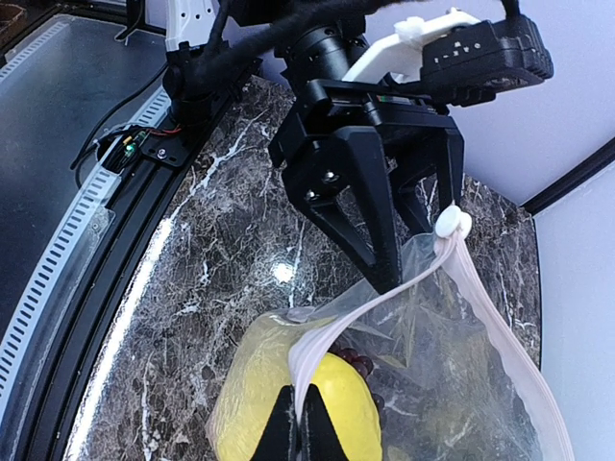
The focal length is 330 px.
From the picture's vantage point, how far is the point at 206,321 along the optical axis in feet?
1.21

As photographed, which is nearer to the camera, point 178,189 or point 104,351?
point 104,351

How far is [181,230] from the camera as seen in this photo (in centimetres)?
40.6

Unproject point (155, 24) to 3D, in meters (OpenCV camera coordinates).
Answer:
(-0.302, -0.435, 0.554)

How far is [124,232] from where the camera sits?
381mm

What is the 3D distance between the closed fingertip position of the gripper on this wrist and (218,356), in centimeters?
29.3

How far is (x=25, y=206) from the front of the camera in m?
0.35

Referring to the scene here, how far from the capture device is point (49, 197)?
1.193 ft

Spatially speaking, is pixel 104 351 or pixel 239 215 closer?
pixel 104 351

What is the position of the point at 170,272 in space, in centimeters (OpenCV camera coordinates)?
(-15.6, 5.0, 38.0)

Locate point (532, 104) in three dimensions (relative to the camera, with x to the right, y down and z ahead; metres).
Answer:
(0.448, -0.243, 0.487)

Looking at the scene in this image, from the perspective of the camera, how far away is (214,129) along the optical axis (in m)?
0.49

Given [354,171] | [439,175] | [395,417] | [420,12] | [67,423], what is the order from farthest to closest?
[420,12] > [395,417] > [67,423] > [439,175] > [354,171]

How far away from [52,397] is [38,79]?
0.54 metres

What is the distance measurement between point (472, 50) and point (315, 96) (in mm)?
71

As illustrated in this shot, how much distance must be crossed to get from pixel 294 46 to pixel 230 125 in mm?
337

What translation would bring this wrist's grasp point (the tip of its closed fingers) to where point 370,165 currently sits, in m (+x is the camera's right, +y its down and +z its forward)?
(0.031, -0.081, 0.048)

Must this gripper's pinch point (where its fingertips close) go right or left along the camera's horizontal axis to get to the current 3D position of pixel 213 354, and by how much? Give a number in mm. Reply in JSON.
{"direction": "left", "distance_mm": 99}

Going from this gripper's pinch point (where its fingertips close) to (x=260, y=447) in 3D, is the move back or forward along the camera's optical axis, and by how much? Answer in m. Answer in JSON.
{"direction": "back", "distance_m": 0.032}

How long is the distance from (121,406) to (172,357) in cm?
8.6

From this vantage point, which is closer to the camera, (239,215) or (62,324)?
(62,324)

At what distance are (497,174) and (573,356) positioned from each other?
17.01 inches

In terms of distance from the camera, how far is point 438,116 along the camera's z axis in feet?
0.55

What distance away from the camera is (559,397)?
422mm

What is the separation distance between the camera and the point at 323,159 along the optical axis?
0.15 metres

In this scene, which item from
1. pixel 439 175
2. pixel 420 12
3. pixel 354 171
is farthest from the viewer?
pixel 420 12

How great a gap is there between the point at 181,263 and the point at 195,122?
0.700ft
